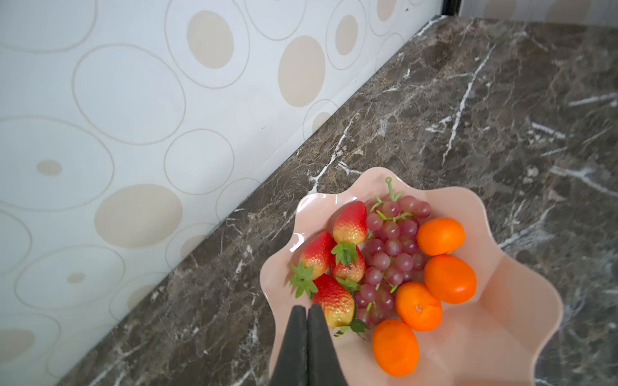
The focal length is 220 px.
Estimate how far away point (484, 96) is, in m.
0.352
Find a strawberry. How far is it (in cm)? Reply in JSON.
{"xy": [351, 228], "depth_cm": 23.9}
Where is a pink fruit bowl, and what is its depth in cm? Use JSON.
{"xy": [488, 341], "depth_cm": 18.8}
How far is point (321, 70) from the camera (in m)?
0.401
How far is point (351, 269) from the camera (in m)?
0.243
